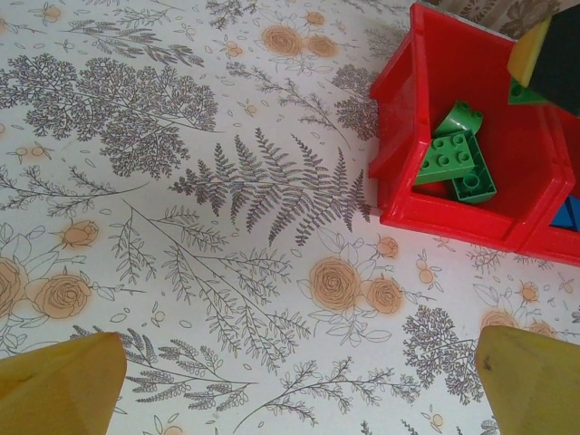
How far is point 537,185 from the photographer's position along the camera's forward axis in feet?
0.870

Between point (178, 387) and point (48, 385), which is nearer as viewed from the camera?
point (48, 385)

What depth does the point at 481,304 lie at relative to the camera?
29.0 cm

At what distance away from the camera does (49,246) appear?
0.218 metres

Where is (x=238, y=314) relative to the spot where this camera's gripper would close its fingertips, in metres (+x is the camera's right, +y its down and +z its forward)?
(-0.038, 0.029, 0.140)

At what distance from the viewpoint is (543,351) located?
0.244ft

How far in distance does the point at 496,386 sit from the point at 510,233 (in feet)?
0.740

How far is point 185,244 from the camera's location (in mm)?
242

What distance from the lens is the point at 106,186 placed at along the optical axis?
0.794 feet

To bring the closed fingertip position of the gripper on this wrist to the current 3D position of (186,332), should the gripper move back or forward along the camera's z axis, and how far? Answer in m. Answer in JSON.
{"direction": "forward", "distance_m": 0.127}

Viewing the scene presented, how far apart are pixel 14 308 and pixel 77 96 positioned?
155mm

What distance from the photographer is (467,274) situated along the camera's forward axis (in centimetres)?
29.7

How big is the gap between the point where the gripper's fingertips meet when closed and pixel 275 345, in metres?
0.149

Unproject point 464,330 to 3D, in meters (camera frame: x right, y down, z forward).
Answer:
(0.135, 0.088, 0.276)

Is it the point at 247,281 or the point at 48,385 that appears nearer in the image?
the point at 48,385

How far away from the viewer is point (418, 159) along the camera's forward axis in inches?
9.32

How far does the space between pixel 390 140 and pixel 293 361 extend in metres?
0.195

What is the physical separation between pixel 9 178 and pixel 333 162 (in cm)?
23.2

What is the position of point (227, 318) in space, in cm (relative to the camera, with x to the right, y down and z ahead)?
(-4.3, 6.6, 23.1)

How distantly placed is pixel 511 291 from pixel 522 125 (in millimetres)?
141

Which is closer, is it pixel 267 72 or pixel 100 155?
pixel 100 155

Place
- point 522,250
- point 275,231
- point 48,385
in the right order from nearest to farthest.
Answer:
1. point 48,385
2. point 275,231
3. point 522,250

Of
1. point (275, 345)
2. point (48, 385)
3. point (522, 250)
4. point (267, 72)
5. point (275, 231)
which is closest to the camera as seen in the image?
point (48, 385)

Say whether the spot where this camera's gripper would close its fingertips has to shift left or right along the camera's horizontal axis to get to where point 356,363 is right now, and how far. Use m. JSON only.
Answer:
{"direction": "right", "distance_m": 0.042}

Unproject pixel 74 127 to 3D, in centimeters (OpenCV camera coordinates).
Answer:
(-15.7, -6.5, 25.2)

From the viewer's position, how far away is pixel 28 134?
24.1 centimetres

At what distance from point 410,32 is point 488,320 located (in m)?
0.242
